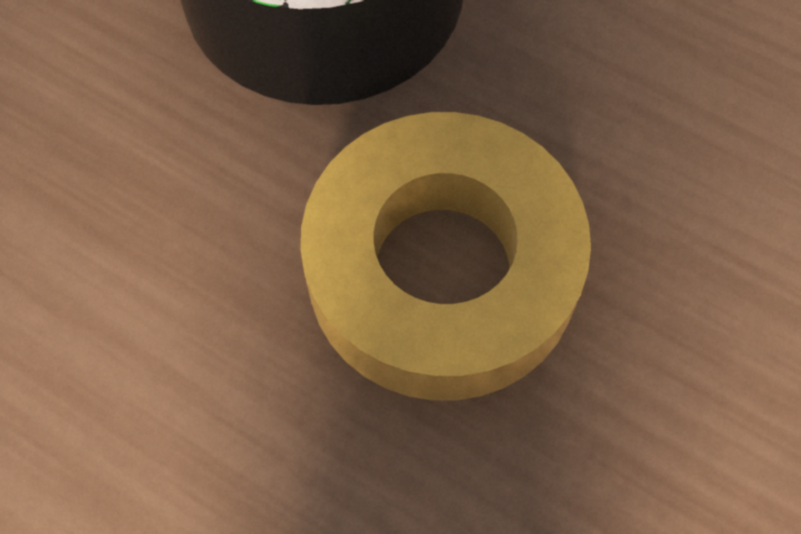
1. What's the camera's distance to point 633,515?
22.4cm
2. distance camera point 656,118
26.3cm
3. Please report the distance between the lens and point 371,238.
22.9cm
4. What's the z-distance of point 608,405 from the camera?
23.4cm
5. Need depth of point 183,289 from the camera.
24.5cm
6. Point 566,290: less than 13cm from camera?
No
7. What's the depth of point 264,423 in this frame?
23.2cm
